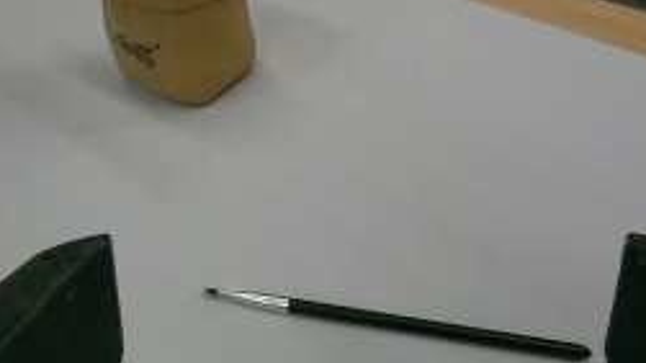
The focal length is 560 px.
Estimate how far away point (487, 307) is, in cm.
22.2
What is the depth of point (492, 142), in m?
0.29
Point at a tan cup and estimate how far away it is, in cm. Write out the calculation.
Pixel: (176, 11)
Edges: (105, 20), (245, 1)
Apparent span = sqrt((245 - 105)^2 + (20 - 1)^2) = 141 px
True span ≈ 7.5 cm
Depth = focal length * true span / apparent span = 560 * 7.5 / 141 = 29.8 cm
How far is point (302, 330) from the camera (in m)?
0.22
